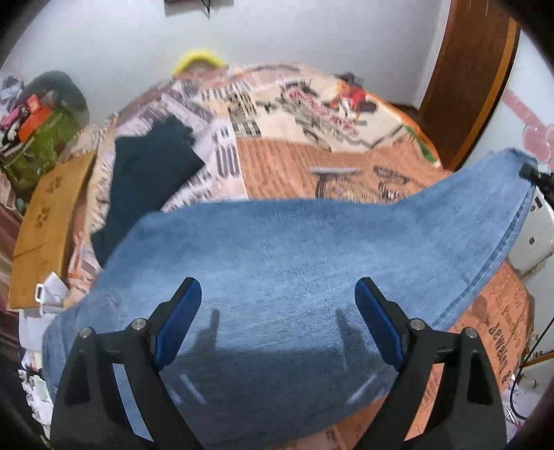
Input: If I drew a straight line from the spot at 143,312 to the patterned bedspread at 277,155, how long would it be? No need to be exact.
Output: 26cm
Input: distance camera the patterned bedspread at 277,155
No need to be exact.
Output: 30cm
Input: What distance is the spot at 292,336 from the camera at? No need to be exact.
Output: 14cm
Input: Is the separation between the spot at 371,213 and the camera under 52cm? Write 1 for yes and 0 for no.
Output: 1
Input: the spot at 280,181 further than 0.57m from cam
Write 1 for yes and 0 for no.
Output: 0
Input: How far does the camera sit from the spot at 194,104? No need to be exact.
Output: 49cm
